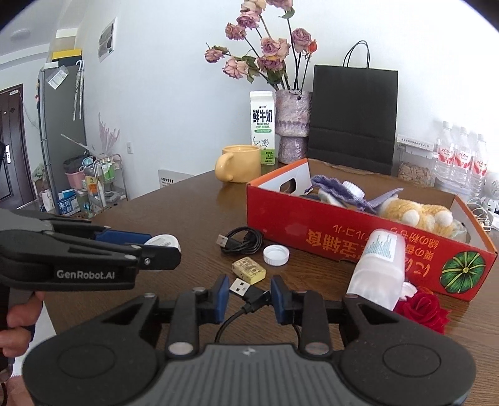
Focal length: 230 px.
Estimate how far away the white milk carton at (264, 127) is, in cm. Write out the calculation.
True span ≈ 7.2 cm
Edge pixels: (250, 128), (274, 127)
Span in the image = √((274 − 250)² + (128 − 127)²) = 24 px
Depth = focal length × true span ÷ span in the image = 230 × 7.2 ÷ 24 = 69.0 cm
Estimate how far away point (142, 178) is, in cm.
149.1
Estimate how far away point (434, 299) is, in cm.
14.7
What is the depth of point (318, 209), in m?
0.247
